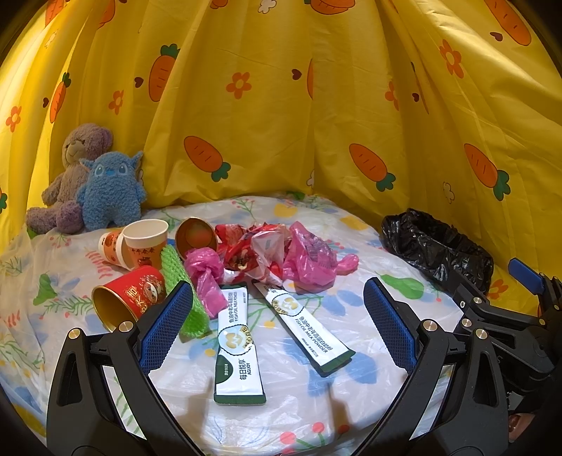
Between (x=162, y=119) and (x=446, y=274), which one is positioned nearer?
(x=446, y=274)

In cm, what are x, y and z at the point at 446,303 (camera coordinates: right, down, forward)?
(27.2, 13.0, 24.8)

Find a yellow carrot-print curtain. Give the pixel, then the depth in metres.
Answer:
(281, 105), 0.494 metres

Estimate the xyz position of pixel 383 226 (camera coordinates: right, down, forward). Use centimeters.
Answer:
(24.4, 0.8, 45.9)

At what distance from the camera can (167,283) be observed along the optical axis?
0.685ft

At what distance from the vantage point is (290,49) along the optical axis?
422 millimetres

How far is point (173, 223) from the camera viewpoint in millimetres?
452

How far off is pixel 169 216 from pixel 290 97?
0.429 m

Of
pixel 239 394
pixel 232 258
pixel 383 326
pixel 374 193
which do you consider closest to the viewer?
pixel 383 326

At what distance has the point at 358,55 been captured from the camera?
43.2cm

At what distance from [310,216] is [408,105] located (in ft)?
1.598

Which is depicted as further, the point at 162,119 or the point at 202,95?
the point at 202,95

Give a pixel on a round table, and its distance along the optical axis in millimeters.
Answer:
(351,232), 498 millimeters

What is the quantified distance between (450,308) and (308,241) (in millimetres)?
262

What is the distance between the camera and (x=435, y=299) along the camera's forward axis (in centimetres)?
26.2

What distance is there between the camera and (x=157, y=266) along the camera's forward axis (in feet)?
0.872

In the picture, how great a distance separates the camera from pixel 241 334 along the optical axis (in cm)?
19.9

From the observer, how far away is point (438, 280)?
300 millimetres

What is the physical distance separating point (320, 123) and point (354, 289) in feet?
1.581

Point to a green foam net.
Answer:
(195, 319)
